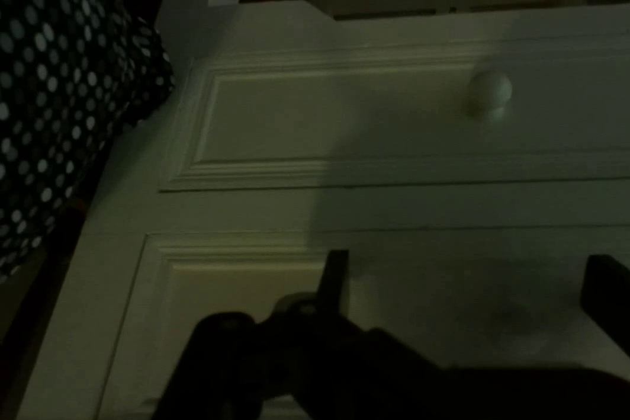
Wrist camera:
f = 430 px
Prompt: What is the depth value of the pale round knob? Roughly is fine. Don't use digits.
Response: Nineteen centimetres.

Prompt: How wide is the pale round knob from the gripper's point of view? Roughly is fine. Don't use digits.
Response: Two centimetres.

